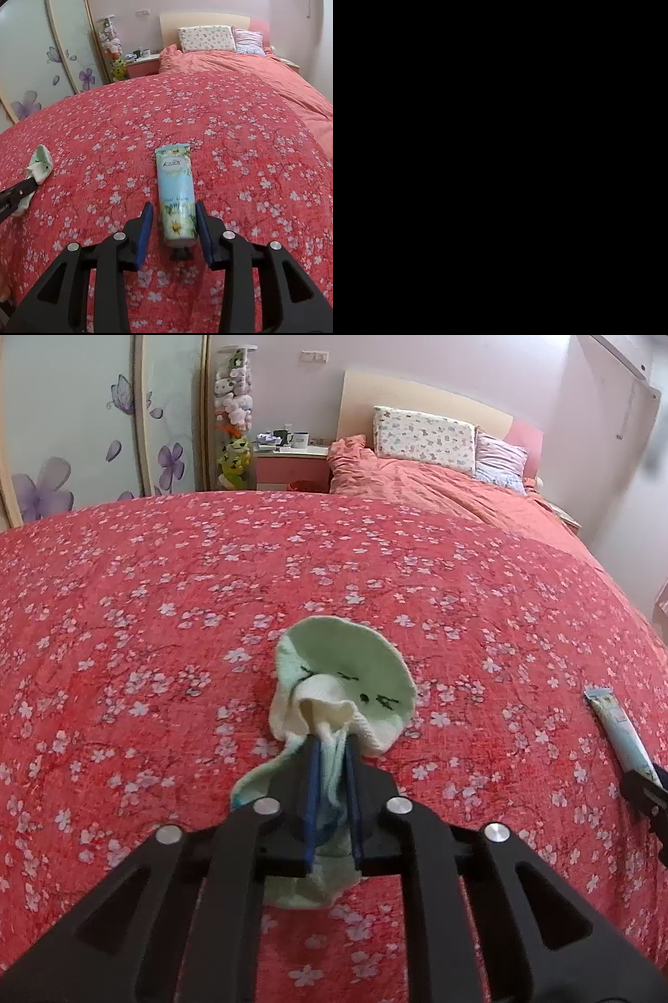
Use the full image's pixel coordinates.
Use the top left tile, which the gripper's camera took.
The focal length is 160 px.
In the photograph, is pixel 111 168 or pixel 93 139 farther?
pixel 93 139

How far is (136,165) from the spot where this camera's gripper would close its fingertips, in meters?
0.065

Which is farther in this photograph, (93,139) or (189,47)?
(189,47)

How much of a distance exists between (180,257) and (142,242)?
4.3 centimetres

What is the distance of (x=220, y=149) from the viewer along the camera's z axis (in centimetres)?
16.2

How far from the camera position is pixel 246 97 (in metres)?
0.227

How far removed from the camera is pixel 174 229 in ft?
0.314

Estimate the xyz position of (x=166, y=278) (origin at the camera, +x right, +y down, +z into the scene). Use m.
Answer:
(-0.001, 0.081, 0.095)

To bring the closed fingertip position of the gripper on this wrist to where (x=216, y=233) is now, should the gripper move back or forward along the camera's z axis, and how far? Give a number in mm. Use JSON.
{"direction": "back", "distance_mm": 52}

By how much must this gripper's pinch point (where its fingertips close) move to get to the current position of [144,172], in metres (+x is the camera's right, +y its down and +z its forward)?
(-0.030, -0.031, 0.029)

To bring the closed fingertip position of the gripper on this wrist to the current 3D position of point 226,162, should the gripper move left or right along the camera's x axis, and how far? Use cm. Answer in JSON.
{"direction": "right", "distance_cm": 5.2}

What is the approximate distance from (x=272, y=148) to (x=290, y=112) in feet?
0.390

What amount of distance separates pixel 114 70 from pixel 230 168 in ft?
7.068

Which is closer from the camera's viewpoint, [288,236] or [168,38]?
[288,236]

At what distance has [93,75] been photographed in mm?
1581

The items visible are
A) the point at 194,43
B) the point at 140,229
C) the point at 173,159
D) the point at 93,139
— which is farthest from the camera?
the point at 194,43

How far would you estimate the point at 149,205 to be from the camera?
0.361 feet

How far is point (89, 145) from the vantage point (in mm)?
200

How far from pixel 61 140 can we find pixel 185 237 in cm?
24.9

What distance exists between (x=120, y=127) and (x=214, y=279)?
0.687ft

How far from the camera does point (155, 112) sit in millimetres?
223

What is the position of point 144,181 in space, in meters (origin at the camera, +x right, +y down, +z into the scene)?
(-0.022, 0.015, 0.151)

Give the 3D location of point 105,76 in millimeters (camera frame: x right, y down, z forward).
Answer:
(-889, -1285, 1880)

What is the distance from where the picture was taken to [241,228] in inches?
4.27

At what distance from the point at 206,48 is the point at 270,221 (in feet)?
6.305

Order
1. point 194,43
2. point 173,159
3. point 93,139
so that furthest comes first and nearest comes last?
1. point 194,43
2. point 93,139
3. point 173,159

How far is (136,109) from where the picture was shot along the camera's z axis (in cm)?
23.9
